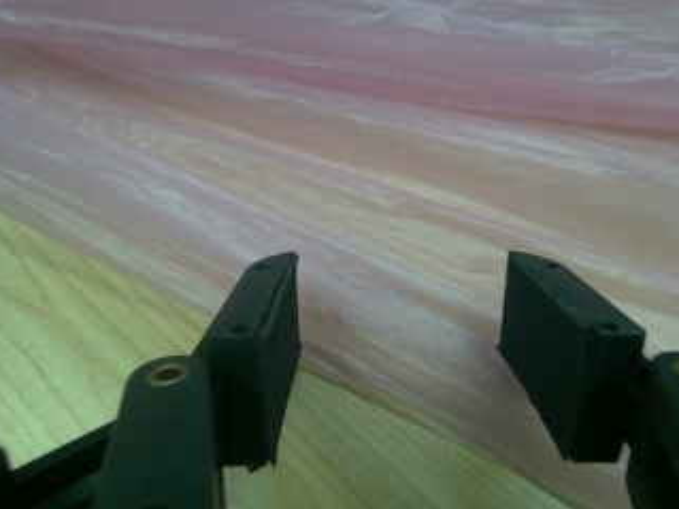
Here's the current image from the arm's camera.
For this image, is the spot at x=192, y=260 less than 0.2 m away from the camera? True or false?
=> true
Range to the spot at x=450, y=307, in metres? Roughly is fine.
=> roughly 0.11 m
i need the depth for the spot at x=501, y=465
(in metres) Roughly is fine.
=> roughly 0.09 m
